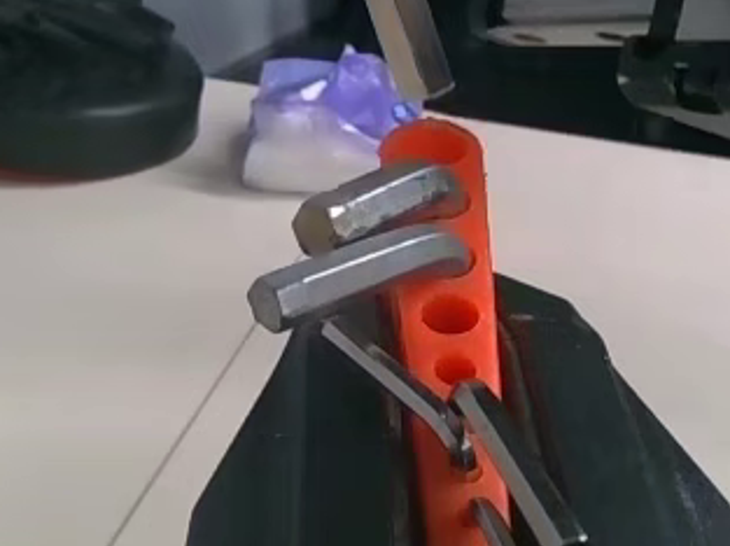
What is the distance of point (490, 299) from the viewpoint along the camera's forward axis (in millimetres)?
77

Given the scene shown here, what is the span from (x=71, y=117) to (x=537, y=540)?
53.5cm

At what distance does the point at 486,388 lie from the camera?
71 mm

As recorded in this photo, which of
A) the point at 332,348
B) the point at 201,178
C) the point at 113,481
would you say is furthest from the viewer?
the point at 201,178

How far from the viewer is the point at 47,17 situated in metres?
0.578

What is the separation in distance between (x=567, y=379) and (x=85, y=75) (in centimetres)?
54.6

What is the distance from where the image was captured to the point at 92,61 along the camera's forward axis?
0.578 meters

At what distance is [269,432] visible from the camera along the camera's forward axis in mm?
71

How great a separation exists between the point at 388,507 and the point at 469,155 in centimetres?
3.5

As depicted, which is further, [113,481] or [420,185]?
[113,481]

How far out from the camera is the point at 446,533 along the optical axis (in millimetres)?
67

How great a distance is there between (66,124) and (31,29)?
0.222 feet

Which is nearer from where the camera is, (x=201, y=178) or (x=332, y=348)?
(x=332, y=348)

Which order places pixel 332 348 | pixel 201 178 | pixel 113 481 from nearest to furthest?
pixel 332 348 < pixel 113 481 < pixel 201 178

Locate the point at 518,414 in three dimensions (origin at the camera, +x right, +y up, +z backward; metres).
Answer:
(0.012, -0.011, -0.071)

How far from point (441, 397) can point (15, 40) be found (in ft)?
1.807

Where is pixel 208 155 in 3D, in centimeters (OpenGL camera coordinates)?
(-10.6, 8.0, -62.0)

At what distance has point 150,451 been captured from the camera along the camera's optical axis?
35.3 cm

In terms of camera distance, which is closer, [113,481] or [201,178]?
[113,481]

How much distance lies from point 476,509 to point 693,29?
2.67 inches

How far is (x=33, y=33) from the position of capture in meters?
0.558

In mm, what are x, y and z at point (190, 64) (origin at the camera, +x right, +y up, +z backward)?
(-122, 146, -635)

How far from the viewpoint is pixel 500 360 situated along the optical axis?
0.076m
